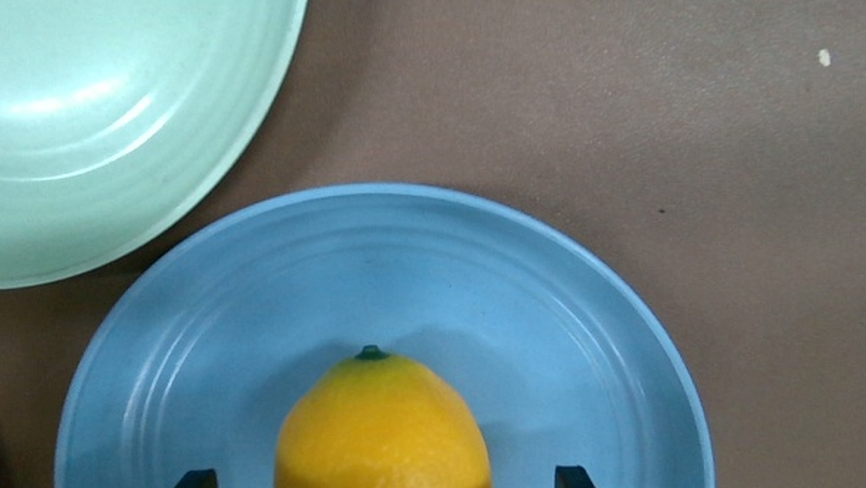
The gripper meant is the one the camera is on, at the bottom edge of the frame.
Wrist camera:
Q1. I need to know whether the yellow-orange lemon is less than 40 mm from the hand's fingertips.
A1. yep

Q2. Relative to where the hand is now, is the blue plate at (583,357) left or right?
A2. right

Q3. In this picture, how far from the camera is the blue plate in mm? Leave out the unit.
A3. 171

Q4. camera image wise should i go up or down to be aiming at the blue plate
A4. up

